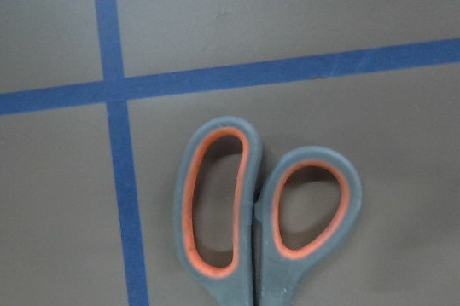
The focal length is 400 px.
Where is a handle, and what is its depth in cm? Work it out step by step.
Pixel: (228, 283)
Opposite edges: (175, 234), (250, 237)
Size in pixels = sqrt((250 - 175)**2 + (237 - 234)**2) = 75 px
Physical size ~ 3.4 cm
Depth = focal length * physical size / size in pixels = 400 * 3.4 / 75 = 18.1 cm
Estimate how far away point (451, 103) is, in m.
0.17
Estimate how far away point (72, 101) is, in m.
0.18
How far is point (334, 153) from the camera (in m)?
0.16
